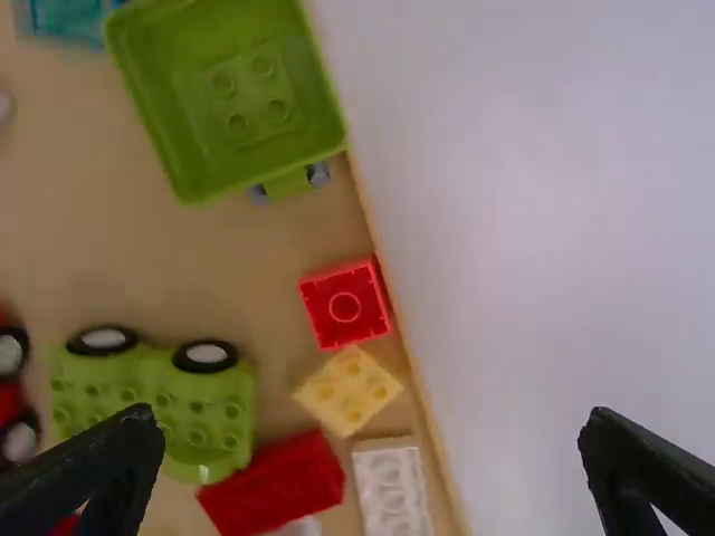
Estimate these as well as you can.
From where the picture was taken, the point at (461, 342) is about twenty-one centimetres away.
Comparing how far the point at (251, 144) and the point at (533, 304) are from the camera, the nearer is the point at (251, 144).
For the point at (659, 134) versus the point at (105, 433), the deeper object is the point at (659, 134).
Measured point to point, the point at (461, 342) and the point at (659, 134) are twelve centimetres apart.
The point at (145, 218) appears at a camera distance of twenty centimetres.
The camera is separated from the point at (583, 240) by nineteen centimetres.
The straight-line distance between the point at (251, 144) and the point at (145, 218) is seven centimetres.
